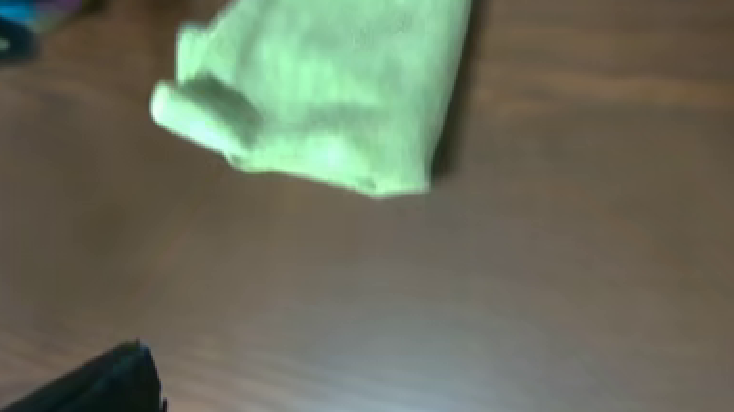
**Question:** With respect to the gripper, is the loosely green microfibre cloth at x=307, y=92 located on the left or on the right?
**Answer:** left

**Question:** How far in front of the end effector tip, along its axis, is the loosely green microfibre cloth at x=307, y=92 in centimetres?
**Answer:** 25.4 centimeters or so.

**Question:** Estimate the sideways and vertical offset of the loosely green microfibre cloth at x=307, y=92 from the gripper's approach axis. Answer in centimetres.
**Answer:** It's 7.7 centimeters to the left and 3.9 centimeters down.

